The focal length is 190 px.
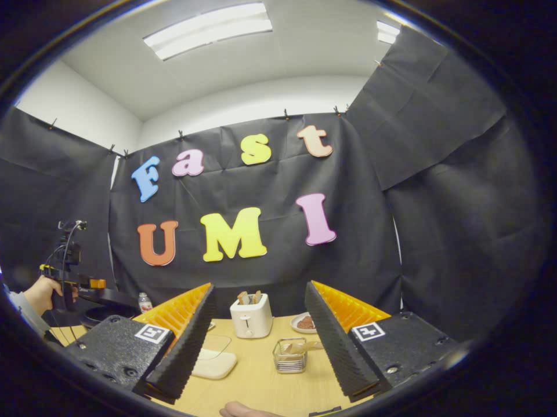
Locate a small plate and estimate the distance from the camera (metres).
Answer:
(305,322), 0.610 metres

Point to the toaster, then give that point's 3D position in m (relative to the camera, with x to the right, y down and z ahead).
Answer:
(251,315), at (-0.083, 0.426, 0.548)

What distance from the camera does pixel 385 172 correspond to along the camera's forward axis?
0.986m

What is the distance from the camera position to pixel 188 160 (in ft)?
3.763

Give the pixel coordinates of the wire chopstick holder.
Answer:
[288, 358]

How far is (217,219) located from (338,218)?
69.5 centimetres

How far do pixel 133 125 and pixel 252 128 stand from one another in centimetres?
199.5

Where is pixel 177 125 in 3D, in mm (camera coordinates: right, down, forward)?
(-1175, -1144, 1796)

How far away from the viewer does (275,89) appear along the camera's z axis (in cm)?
181.9

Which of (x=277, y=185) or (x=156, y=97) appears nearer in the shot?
(x=277, y=185)

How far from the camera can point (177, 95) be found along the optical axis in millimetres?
1799

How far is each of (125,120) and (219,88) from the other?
1.388 metres

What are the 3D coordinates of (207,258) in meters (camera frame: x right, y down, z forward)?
(-0.388, 0.313, 0.949)

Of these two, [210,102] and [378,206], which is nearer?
[378,206]

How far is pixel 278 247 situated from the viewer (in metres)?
0.979

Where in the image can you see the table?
[255, 384]

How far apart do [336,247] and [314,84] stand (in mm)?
2176

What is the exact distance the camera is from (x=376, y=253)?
0.937 m

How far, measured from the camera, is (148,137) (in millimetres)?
1809

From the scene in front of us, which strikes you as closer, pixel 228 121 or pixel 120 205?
pixel 120 205

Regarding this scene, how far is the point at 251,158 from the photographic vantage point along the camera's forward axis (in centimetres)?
115.7
